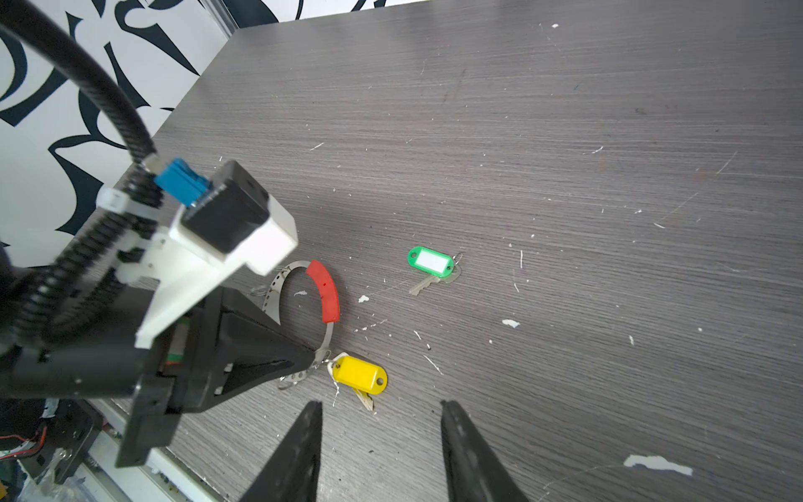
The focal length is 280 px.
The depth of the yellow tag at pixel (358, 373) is 9.6 inches.
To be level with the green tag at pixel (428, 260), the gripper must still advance 7.2 inches.
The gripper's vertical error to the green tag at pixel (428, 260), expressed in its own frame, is 1.7 inches down.
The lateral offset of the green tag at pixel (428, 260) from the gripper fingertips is 1.9 inches to the right.
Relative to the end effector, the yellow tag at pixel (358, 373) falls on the left.
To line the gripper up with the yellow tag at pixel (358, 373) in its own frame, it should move 0.8 inches to the left and 4.3 inches down.
